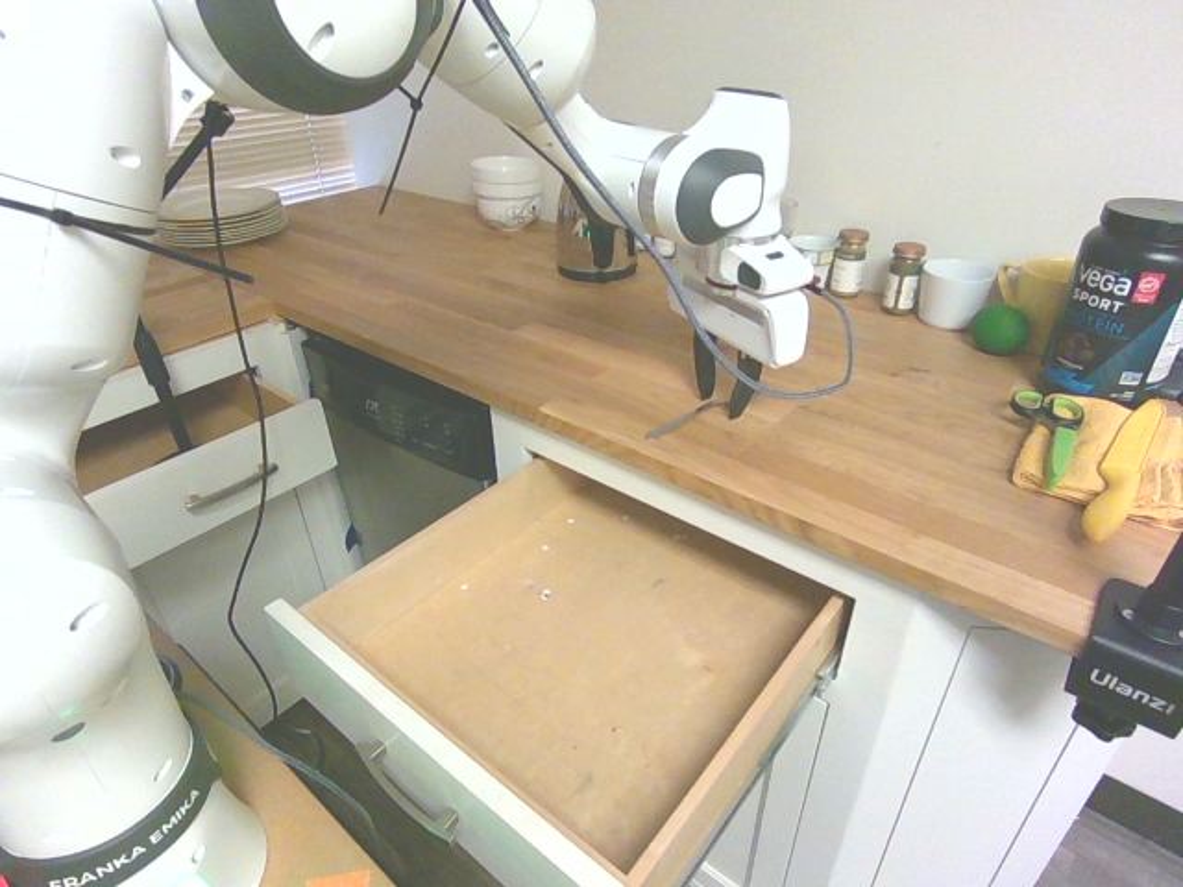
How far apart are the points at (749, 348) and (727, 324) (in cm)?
4.1
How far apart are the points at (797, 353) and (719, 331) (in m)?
0.101
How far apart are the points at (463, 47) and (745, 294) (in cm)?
38.5
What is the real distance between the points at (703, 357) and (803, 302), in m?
0.167
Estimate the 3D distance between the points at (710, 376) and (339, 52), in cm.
62.4
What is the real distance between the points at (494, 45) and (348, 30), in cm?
14.6
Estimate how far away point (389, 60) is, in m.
0.339
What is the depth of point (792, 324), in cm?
71.6
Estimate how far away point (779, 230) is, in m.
0.733
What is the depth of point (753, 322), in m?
0.749
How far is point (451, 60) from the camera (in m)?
0.448
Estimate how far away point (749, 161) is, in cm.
63.6
